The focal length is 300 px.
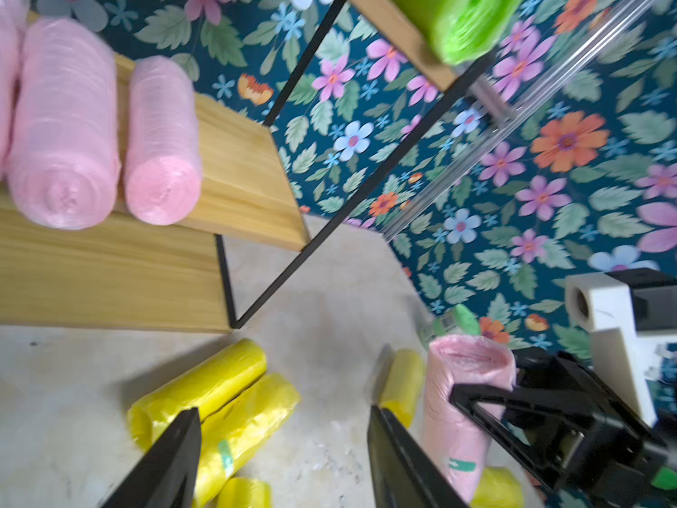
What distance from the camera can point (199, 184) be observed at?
18.2 cm

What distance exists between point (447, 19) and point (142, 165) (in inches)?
7.28

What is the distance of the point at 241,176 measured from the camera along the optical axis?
0.295m

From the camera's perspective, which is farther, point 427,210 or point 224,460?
point 427,210

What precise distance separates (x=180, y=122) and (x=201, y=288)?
0.802 feet

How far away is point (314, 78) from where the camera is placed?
515mm

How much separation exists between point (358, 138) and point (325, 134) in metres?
0.083

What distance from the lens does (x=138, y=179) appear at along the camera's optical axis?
0.158 meters

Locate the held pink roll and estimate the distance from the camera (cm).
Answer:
(469, 369), 23.4 cm

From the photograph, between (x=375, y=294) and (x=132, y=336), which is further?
(x=375, y=294)

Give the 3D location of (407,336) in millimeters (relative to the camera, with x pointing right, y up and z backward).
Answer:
(144, -172, -703)

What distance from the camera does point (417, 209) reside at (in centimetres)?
95.5

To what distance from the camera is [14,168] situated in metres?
0.115

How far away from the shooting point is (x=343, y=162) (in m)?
0.698

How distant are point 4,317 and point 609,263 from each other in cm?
95.5

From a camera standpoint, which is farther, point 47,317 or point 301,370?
point 301,370

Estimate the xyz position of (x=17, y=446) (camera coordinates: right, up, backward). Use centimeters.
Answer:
(-24.7, -14.0, -19.6)

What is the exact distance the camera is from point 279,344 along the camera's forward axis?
1.430 ft
